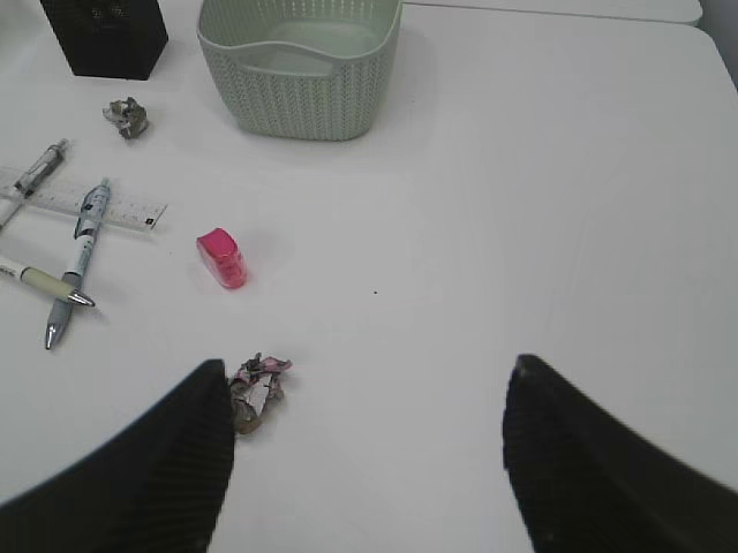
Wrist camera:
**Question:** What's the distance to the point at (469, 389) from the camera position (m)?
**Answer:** 0.357

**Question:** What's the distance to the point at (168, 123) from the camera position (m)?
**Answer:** 0.502

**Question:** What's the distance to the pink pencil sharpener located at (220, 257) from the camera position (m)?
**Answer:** 0.372

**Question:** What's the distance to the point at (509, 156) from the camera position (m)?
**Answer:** 0.485

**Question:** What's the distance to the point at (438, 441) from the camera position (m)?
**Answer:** 0.337

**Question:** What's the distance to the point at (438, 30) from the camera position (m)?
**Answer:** 0.598

